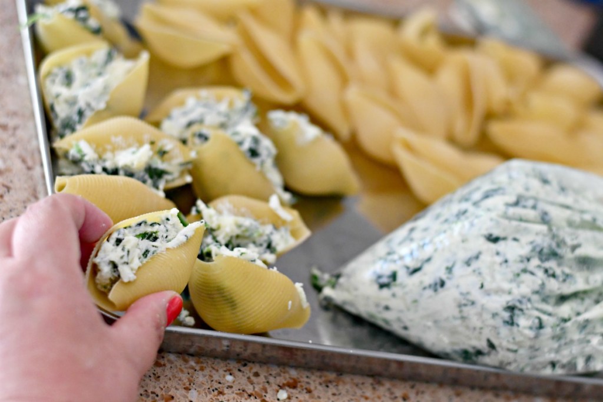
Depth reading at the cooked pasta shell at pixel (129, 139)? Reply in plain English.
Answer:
Along the camera's viewing axis, the cooked pasta shell at pixel (129, 139) is 37.1 cm out.
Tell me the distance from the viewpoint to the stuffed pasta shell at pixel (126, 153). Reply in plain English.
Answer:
The picture puts the stuffed pasta shell at pixel (126, 153) at a depth of 36.9 cm.
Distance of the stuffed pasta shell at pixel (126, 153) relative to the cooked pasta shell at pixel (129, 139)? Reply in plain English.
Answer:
The stuffed pasta shell at pixel (126, 153) lies at a distance from the cooked pasta shell at pixel (129, 139) of about 0.7 cm.
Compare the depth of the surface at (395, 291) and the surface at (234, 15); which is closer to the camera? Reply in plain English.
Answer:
In the comparison between the surface at (395, 291) and the surface at (234, 15), the closer to the camera is the surface at (395, 291).
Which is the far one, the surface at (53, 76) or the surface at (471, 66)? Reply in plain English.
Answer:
Between the surface at (53, 76) and the surface at (471, 66), the object deeper in the scene is the surface at (471, 66).
